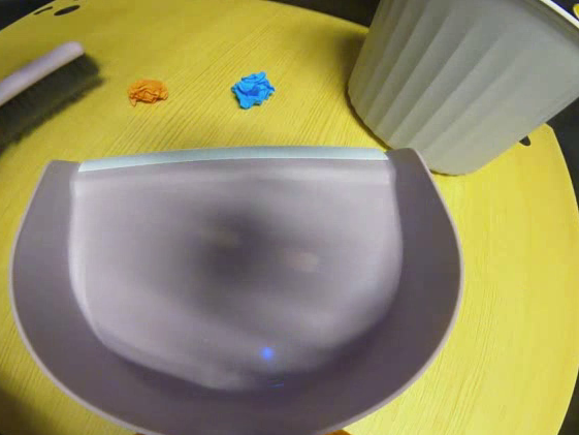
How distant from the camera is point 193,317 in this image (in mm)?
145

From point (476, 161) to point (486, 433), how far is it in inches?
10.51

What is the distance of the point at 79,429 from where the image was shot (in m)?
0.145

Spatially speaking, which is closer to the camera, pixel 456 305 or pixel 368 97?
pixel 456 305

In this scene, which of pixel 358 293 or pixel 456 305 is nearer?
pixel 456 305

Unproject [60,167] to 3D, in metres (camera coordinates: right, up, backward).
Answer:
(-0.127, 0.037, -0.153)

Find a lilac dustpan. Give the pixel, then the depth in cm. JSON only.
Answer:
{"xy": [234, 277], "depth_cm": 15.7}

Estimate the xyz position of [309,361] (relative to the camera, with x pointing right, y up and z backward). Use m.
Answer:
(0.011, -0.075, -0.140)

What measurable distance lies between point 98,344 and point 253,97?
272mm

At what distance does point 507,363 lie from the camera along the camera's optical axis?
0.217 metres

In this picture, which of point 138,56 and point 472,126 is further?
point 138,56

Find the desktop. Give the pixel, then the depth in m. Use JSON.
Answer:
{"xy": [503, 298], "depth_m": 0.249}

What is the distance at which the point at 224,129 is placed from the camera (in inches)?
11.25

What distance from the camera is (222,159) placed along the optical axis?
17.2 centimetres

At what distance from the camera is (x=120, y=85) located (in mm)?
301

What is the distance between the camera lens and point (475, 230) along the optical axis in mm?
279

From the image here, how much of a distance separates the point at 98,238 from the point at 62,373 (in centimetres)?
8.9

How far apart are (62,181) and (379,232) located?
17.9 cm

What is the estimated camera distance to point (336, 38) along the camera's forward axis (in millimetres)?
401
